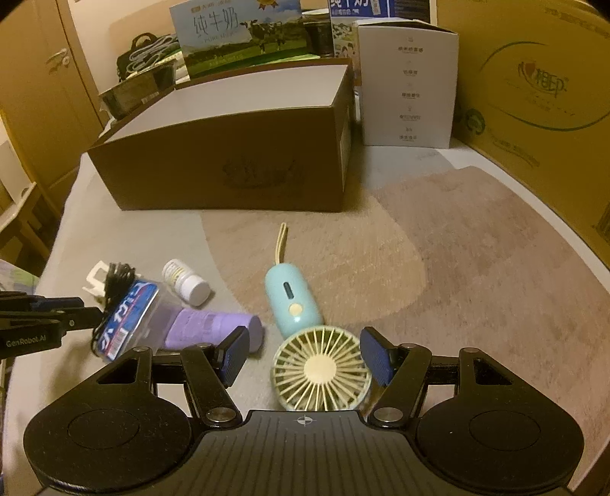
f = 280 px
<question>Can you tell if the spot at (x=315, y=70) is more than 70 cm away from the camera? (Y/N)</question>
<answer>N</answer>
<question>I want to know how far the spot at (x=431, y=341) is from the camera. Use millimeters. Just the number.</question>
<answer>197</answer>
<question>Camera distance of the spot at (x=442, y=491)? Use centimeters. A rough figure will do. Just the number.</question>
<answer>3</answer>
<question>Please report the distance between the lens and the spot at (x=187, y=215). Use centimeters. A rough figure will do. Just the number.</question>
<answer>34</answer>
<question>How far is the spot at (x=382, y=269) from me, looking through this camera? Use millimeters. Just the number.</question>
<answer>246</answer>
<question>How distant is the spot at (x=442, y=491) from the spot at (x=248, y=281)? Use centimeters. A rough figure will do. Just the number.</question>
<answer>24</answer>
